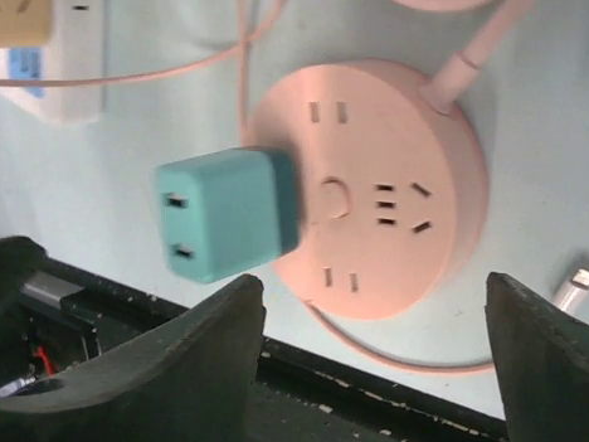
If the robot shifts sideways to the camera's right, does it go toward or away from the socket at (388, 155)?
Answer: toward
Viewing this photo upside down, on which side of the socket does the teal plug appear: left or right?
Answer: right
